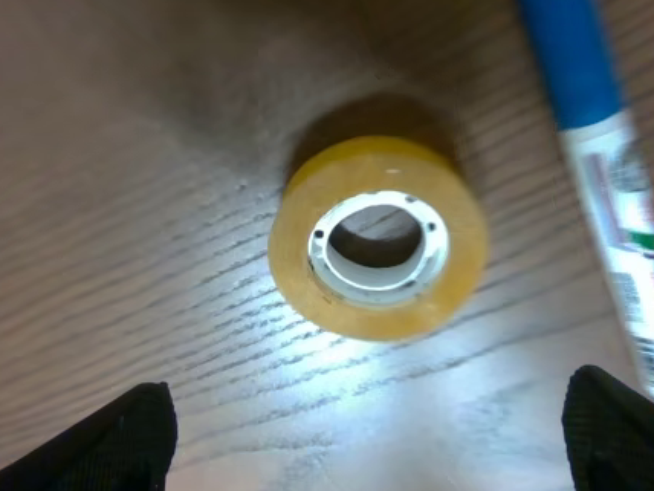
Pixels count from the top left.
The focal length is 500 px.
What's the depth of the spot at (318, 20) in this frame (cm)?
12.4 centimetres
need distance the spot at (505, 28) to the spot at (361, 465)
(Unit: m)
0.152 metres
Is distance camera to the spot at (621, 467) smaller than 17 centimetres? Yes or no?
Yes
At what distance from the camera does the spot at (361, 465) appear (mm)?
183 millimetres
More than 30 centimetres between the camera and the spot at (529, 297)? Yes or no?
No
